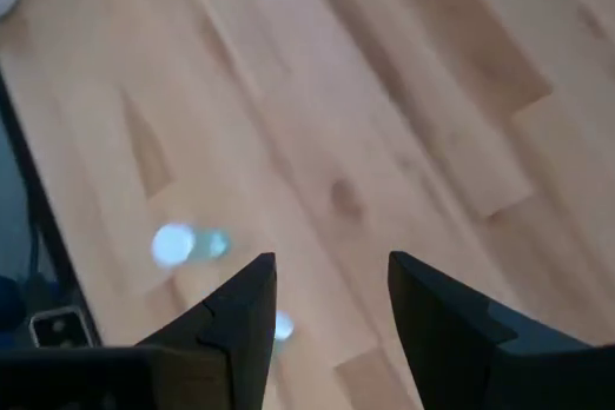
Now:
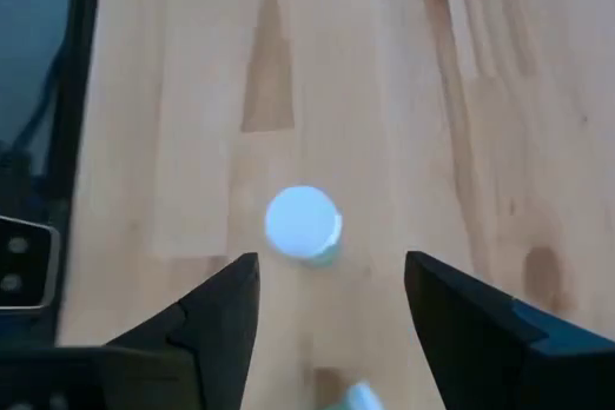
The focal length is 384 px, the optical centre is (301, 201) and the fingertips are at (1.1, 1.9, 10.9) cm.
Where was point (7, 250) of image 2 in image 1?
[53, 330]
